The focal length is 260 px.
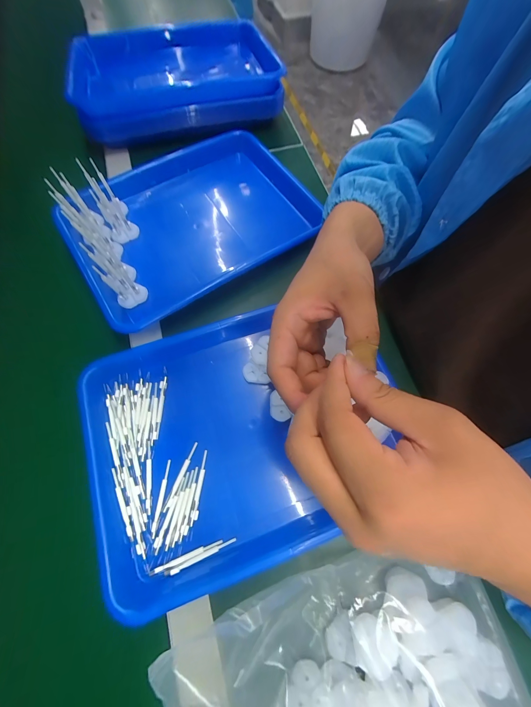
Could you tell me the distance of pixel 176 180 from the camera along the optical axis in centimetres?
42.5

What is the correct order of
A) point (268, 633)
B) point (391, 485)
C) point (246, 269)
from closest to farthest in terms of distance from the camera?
point (391, 485)
point (268, 633)
point (246, 269)

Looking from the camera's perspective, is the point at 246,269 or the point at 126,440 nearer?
the point at 126,440

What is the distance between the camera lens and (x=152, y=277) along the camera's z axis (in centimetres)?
36.3

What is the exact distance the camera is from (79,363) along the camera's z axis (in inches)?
27.43

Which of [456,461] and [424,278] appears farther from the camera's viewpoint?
[424,278]

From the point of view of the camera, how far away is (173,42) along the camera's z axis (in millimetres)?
478

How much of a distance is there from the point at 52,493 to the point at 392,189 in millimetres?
940

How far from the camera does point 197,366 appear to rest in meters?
0.325

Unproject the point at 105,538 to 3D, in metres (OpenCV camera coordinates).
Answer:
(-0.155, 0.179, 0.256)

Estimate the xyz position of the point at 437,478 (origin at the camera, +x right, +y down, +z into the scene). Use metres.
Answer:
(0.075, 0.055, 0.115)

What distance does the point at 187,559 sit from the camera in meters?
0.254

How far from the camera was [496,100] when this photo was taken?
193 millimetres

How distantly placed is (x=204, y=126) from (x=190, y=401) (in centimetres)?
46.4

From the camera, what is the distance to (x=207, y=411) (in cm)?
31.0

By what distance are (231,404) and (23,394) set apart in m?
0.627

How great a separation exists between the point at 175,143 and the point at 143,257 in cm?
25.4

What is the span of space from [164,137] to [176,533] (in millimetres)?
580

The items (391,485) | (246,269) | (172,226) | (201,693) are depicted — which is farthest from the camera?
(172,226)

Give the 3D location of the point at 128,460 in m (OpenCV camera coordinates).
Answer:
(-0.145, 0.114, 0.280)

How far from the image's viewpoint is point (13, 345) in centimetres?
59.0

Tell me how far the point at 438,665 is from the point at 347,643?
0.071 metres

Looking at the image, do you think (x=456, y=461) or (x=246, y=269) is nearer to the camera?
(x=456, y=461)
